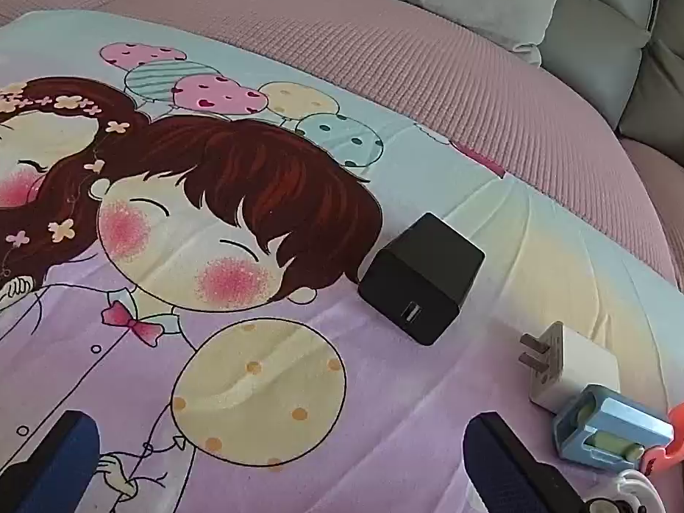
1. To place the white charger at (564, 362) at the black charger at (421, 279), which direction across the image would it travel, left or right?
left
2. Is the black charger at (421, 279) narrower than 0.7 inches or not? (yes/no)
no
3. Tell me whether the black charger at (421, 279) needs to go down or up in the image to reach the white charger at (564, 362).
down
